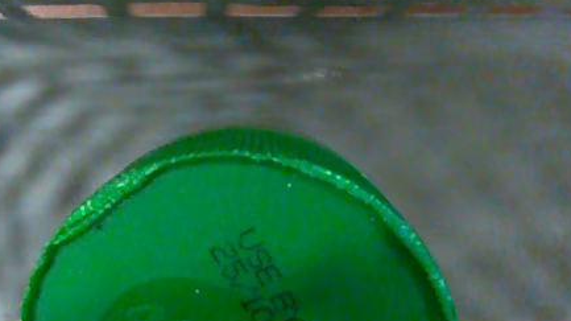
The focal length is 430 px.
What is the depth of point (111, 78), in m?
0.181
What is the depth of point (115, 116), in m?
0.184
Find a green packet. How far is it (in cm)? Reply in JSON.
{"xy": [238, 305], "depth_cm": 6.3}
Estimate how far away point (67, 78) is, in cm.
17.9
